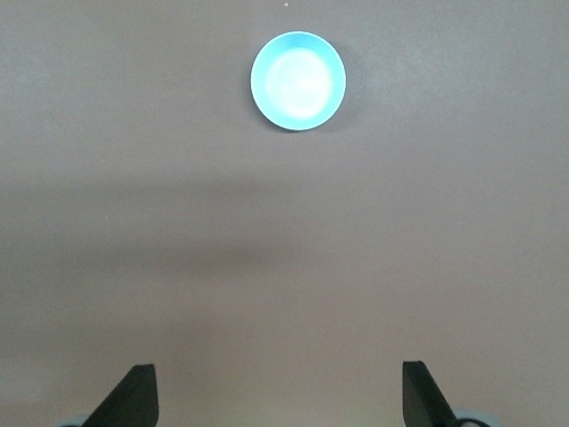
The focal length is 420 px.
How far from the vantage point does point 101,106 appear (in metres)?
0.59

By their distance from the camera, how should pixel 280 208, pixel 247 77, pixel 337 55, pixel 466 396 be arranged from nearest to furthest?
pixel 337 55
pixel 247 77
pixel 280 208
pixel 466 396

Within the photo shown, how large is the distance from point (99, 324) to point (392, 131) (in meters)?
0.53

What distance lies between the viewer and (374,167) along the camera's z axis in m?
0.58

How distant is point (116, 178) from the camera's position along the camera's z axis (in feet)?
2.01

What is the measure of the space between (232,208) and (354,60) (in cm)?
26.6

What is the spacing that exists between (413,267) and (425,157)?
0.16 m

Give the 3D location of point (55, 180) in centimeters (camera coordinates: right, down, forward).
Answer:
(-33.1, -4.8, 61.9)

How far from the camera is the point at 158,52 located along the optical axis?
22.44 inches

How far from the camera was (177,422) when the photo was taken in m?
0.69

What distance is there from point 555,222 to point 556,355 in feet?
0.72

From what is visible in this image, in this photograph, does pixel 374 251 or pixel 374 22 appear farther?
pixel 374 251

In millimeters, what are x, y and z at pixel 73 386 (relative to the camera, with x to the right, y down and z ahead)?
(-344, 283, 693)

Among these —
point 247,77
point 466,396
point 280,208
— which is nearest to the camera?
point 247,77

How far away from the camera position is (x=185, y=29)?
0.56 meters

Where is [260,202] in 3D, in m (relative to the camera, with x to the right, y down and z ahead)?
(-0.034, -0.016, 0.606)

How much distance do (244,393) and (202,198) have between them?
1.060ft

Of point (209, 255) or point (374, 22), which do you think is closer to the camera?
point (374, 22)

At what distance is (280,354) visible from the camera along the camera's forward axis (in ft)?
2.15

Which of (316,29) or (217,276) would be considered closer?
(316,29)

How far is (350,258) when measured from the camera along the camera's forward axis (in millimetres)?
616

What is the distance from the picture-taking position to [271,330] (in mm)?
649

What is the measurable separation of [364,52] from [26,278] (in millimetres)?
602
